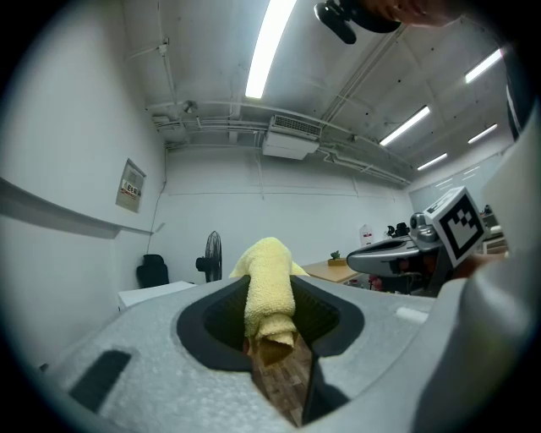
the spot at (228, 221) camera range	2.07 m
depth at the spot at (304, 212)	2.48 m
depth to the spot at (175, 116)	1.36 m
point-to-point distance the spot at (205, 106)–the spot at (304, 212)	2.54 m
farthest of the spot at (205, 106) and the spot at (332, 215)	The spot at (332, 215)
camera-to-spot at (318, 209) distance	2.58 m
the spot at (308, 158) camera depth	2.82 m
